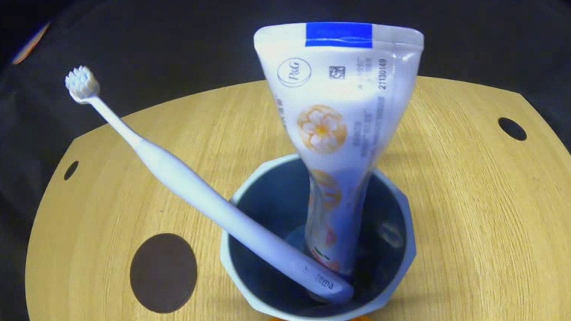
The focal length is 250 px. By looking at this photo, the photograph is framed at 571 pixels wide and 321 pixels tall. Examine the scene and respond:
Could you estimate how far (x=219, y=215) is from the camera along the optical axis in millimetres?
89

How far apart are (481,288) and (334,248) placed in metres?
0.171

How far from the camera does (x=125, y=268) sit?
7.93 inches

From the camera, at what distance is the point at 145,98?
0.393m

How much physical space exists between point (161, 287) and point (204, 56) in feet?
1.182

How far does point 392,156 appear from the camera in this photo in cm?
23.5

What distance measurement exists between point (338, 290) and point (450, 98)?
35.6 centimetres

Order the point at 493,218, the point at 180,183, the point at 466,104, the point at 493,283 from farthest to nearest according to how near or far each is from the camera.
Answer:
1. the point at 466,104
2. the point at 493,218
3. the point at 493,283
4. the point at 180,183

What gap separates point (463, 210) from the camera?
0.181 metres

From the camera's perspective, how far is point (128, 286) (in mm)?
186

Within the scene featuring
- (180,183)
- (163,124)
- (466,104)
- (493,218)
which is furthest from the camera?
(163,124)

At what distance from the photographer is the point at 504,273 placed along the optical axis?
128mm

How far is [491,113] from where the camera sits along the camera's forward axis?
0.873ft

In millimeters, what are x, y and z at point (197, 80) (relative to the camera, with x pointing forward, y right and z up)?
(379, -154, 163)

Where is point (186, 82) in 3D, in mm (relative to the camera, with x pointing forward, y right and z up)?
(379, -174, 163)

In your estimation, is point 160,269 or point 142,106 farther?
point 142,106

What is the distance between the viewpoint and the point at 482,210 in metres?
0.175

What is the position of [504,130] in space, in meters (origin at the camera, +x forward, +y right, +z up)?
(0.242, 0.315, 0.076)

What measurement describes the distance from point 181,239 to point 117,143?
0.281 m

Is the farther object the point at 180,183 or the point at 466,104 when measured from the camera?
the point at 466,104

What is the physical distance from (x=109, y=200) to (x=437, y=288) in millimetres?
410

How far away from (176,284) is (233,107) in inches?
10.63

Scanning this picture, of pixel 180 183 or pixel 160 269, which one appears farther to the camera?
pixel 160 269
